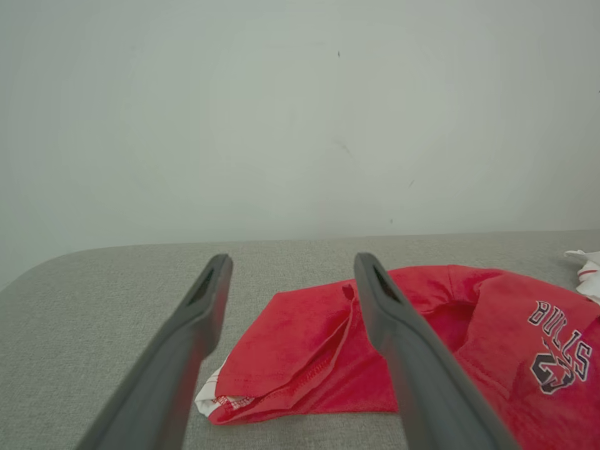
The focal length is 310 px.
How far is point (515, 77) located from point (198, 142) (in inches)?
25.13

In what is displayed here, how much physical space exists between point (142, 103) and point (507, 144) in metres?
0.753

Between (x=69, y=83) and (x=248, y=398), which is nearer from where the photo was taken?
(x=248, y=398)

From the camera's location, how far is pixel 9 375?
224mm

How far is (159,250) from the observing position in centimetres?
41.4

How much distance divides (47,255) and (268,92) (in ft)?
2.063

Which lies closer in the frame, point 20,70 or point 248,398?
point 248,398

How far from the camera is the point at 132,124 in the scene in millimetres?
580

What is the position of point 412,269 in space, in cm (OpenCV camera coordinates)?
(9.3, 3.7, 25.7)

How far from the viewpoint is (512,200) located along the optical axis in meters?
0.738

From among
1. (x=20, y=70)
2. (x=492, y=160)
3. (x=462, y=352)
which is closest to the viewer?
(x=462, y=352)

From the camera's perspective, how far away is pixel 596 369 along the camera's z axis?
0.657ft

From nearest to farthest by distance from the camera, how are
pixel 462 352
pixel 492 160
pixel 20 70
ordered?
pixel 462 352 → pixel 20 70 → pixel 492 160

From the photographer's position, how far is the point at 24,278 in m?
0.370

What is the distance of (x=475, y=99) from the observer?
628 mm

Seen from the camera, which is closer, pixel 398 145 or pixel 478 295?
pixel 478 295

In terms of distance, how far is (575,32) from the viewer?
59.2 centimetres

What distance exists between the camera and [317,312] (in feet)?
0.756

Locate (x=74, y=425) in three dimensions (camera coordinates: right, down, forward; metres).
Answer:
(-0.151, 0.135, 0.187)

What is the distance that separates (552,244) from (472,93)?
34.3cm

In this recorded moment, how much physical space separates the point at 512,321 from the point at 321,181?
50.6cm

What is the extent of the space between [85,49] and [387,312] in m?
0.683

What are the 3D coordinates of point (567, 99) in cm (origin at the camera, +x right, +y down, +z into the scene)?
(55.4, -26.0, 64.7)
